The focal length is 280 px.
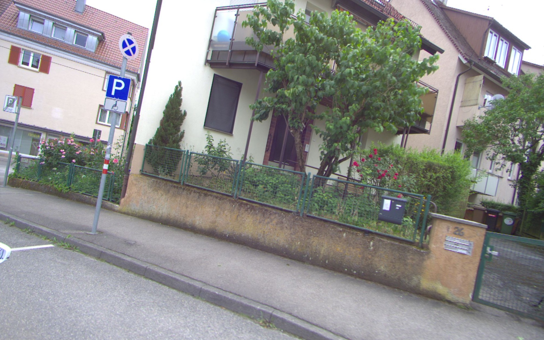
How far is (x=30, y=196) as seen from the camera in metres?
8.29

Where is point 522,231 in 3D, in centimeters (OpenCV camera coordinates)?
(994, 206, 1115)

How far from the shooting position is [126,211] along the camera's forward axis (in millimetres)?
7074

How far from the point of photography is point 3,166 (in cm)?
1827

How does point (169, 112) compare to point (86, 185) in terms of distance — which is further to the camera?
point (86, 185)

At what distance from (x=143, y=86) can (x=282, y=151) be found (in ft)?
13.1

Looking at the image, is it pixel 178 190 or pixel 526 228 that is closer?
pixel 178 190

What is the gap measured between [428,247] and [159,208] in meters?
5.59

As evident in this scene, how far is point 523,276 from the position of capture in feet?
17.4

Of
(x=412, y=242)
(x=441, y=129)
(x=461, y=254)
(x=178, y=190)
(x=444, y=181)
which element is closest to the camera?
(x=461, y=254)

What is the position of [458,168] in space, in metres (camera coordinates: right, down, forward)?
(5.05, -0.24, 7.62)

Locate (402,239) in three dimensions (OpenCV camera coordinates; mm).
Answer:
(2093, 959, 4525)

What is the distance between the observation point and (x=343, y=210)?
560 cm

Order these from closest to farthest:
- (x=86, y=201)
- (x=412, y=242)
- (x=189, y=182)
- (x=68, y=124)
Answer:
(x=412, y=242), (x=189, y=182), (x=86, y=201), (x=68, y=124)

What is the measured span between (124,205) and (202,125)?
9.38 ft

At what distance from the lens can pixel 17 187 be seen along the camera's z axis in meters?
10.00

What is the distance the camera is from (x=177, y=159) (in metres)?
7.16

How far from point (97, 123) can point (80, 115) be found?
1.34 meters

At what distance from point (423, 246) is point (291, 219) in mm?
2187

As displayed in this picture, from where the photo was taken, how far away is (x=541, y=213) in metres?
10.1

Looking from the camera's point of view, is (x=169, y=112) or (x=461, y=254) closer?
(x=461, y=254)

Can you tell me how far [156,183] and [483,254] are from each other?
6.48m

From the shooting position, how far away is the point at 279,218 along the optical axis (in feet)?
17.3
